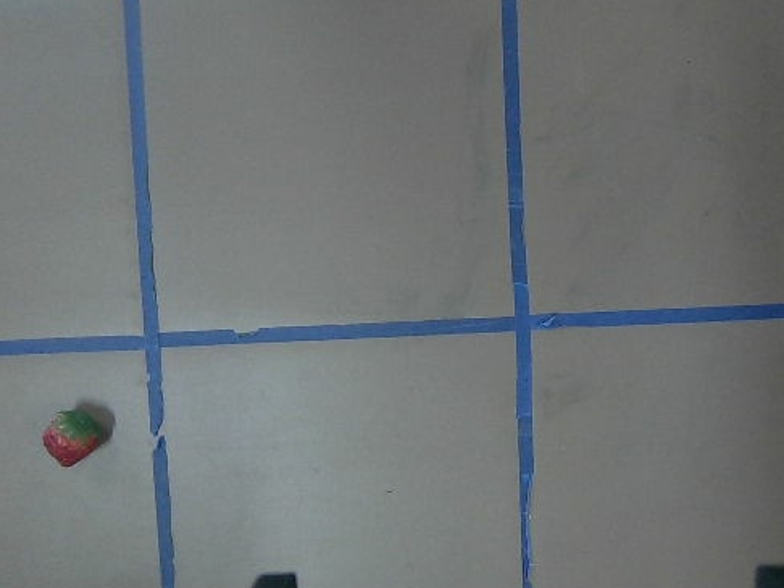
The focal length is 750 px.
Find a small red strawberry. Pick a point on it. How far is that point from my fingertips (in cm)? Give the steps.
Where the fingertips would meet: at (521, 587), depth ≈ 16.0 cm
Small red strawberry: at (73, 435), depth ≈ 46.8 cm
Forward = object depth - fingertip depth = 46.8 - 16.0 = 30.8 cm
Right of the fingertips ≈ -25.7 cm
Down from the fingertips ≈ 1.6 cm
Distance = sqrt(forward^2 + right^2 + down^2) = sqrt(30.8^2 + (-25.7)^2 + 1.6^2) = 40.1 cm
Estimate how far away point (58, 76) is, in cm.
47.8
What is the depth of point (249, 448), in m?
0.496
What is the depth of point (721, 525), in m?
0.503
